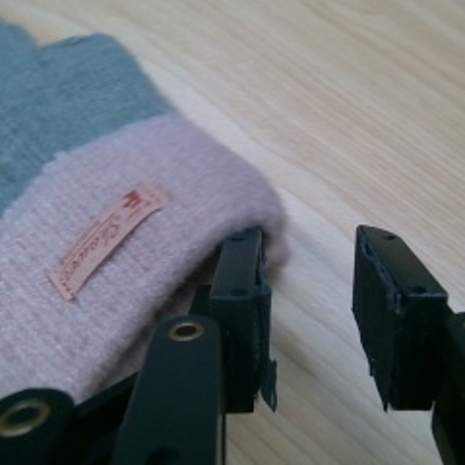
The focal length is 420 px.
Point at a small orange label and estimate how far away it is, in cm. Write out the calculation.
Pixel: (146, 198)
Edge pixels: (56, 288), (155, 187)
Span in the image = sqrt((155 - 56)**2 + (288 - 187)**2) = 141 px
Physical span ~ 4.0 cm
Depth = focal length * physical span / span in the image = 420 * 4.0 / 141 = 11.9 cm
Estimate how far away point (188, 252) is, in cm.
9.8
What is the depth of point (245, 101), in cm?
17.4
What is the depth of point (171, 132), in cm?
14.3
